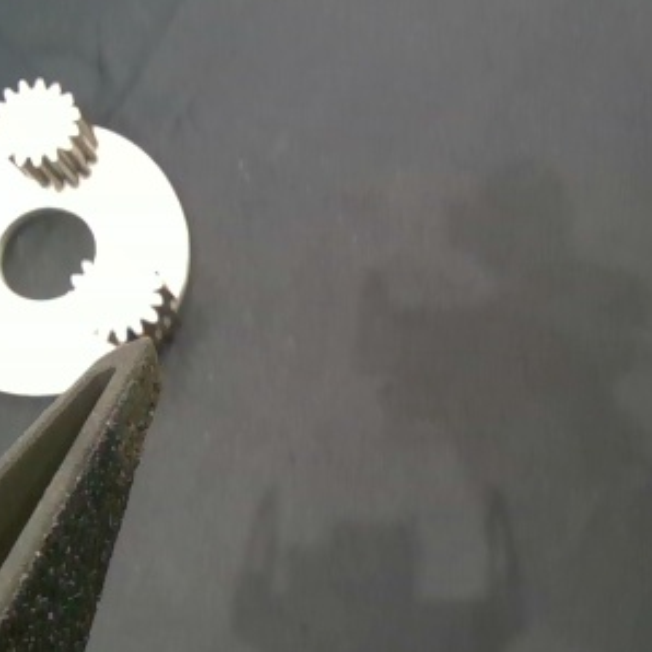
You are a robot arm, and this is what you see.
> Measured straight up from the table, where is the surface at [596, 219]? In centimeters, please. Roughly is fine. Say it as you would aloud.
zero centimetres
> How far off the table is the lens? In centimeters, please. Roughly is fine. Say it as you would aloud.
thirty-four centimetres
